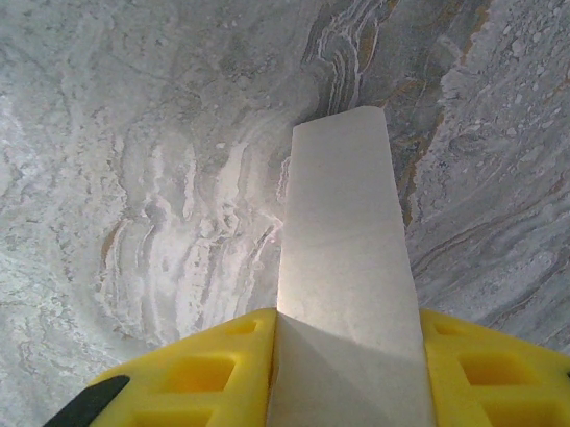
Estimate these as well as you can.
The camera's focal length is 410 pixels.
Along the gripper's pointing direction, how far is the fingertip plane from the box at (344, 229)? No need to be exact.
Projected onto the approach axis, the distance from the fingertips to the box at (344, 229) comes to 11 millimetres.

From the hand camera, give the box at (344, 229)'s vertical offset from the gripper centerline. No need to be exact.
The up/down offset of the box at (344, 229) from the tool axis, in the tool frame, is 20 millimetres up.

